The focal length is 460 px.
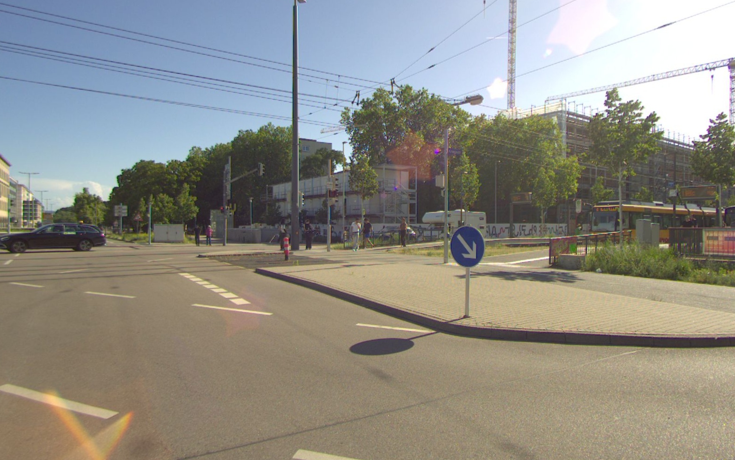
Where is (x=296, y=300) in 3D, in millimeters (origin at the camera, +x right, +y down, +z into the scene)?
(-1275, 1203, 8105)

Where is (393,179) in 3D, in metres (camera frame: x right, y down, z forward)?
(2.93, -5.63, 53.21)

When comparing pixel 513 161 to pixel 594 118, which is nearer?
pixel 594 118

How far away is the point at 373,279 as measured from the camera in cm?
989

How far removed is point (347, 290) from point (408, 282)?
5.06 feet

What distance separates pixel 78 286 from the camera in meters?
9.14

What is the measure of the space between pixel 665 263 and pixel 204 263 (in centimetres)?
1390

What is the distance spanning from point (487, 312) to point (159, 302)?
5364 mm

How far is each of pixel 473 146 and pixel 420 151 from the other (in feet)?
25.3

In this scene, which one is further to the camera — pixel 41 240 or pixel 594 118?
pixel 41 240

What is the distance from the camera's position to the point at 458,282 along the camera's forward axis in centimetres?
967

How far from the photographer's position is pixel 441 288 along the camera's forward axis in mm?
8958

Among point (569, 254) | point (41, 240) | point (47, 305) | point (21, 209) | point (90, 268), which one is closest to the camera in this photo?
point (47, 305)

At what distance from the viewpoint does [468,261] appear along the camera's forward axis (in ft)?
21.9

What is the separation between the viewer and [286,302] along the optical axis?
7.70m

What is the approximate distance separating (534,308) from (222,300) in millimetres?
5189

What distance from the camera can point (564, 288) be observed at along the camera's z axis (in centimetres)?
920

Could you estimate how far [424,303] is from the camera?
7.46 m

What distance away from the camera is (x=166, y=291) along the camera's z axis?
8.69 meters

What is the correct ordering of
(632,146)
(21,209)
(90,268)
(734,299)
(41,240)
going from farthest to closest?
1. (21,209)
2. (41,240)
3. (632,146)
4. (90,268)
5. (734,299)

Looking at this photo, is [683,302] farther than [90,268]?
No

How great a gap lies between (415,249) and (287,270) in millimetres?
12470

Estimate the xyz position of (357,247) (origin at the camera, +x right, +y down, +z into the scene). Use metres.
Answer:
(-0.54, 0.88, 23.80)
